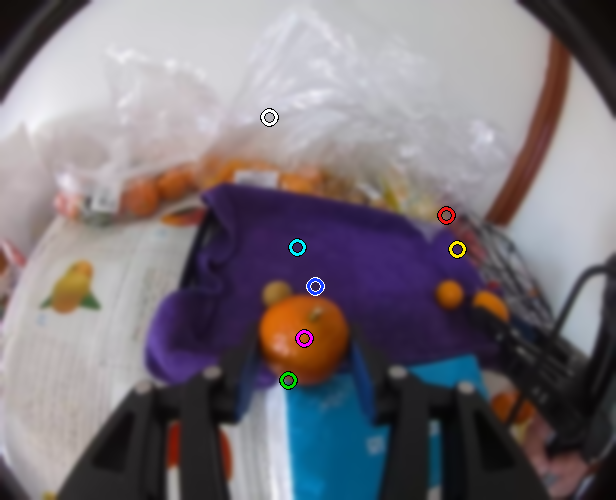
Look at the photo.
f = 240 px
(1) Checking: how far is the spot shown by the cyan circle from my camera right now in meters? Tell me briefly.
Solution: About 0.256 meters from the camera.
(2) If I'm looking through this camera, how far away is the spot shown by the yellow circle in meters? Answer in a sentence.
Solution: The camera is 0.285 meters from the spot shown by the yellow circle.
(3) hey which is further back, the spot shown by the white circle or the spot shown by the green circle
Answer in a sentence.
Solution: The spot shown by the white circle is the farther one.
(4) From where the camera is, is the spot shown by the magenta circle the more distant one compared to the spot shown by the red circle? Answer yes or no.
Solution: no
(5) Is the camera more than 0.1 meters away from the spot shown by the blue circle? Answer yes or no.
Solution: yes
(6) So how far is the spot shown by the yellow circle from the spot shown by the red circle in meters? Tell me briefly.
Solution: Around 0.086 meters.
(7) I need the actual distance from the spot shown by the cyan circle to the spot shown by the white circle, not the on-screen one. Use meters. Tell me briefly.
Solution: 0.143 meters
